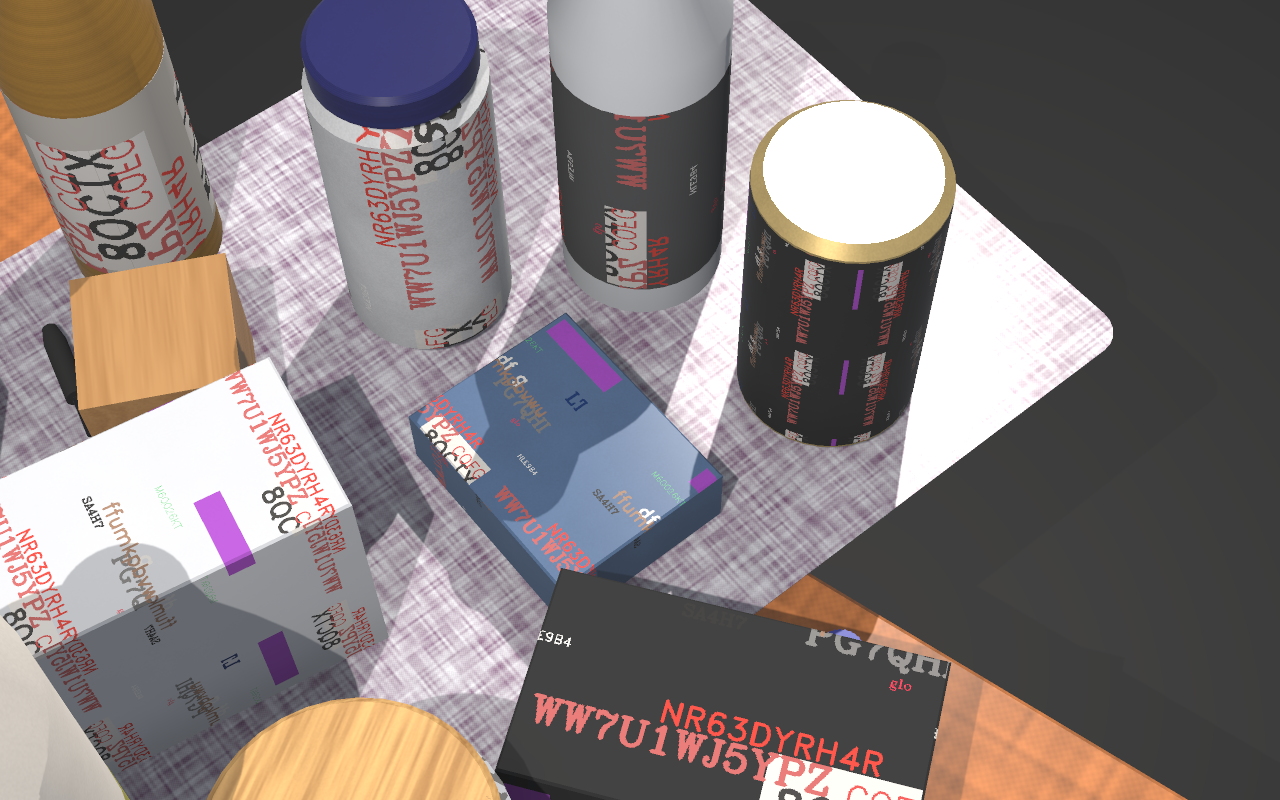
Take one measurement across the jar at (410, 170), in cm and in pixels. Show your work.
Actual size ≈ 6.0 cm
Endpoints: (323, 180), (499, 161)
Size in pixels = √((499 - 323)² + (180 - 161)²) = 177 px
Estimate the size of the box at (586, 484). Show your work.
Actual size ≈ 9.2 cm
Endpoints: (484, 366), (653, 561)
Size in pixels = √((653 - 484)² + (561 - 366)²) = 258 px
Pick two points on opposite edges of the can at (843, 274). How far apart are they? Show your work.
Actual size ≈ 6.4 cm
Endpoints: (744, 253), (933, 293)
Size in pixels = √((933 - 744)² + (293 - 253)²) = 193 px
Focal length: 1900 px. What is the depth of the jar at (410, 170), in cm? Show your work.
Distance = focal length × actual size / size in pixels = 1900 × 6.0 / 177 = 64.4 cm
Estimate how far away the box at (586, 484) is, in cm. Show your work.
Distance = focal length × actual size / size in pixels = 1900 × 9.2 / 258 = 67.8 cm
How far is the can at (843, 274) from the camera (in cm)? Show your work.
Distance = focal length × actual size / size in pixels = 1900 × 6.4 / 193 = 63.0 cm
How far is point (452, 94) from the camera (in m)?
0.606
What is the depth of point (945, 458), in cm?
69.1
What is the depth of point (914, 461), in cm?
69.0
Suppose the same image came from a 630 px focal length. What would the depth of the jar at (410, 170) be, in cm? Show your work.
Distance = focal length × actual size / size in pixels = 630 × 6.0 / 177 = 21.4 cm
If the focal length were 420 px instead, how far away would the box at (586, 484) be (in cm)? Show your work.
Distance = focal length × actual size / size in pixels = 420 × 9.2 / 258 = 15.0 cm
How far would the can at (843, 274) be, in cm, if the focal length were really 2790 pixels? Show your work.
Distance = focal length × actual size / size in pixels = 2790 × 6.4 / 193 = 92.5 cm
